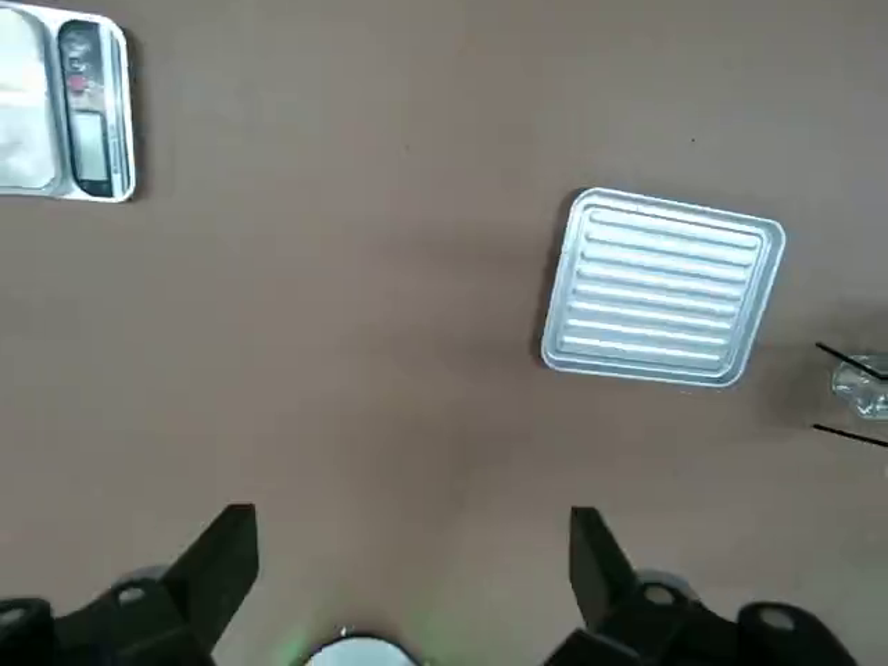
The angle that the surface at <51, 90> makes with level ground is 12°.
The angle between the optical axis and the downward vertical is 19°.
